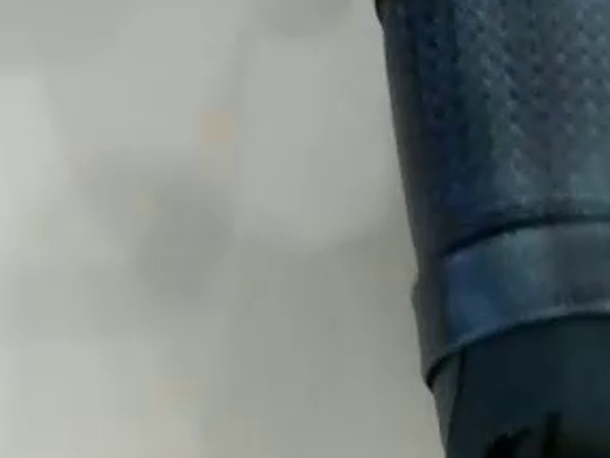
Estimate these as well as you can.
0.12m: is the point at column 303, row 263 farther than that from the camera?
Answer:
Yes
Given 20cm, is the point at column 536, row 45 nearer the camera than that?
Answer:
Yes
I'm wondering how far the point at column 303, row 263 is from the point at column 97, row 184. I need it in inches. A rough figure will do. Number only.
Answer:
3
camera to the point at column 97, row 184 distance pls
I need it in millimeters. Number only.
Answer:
255
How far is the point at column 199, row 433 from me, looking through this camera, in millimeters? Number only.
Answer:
276
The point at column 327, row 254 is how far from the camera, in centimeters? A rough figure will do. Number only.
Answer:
25
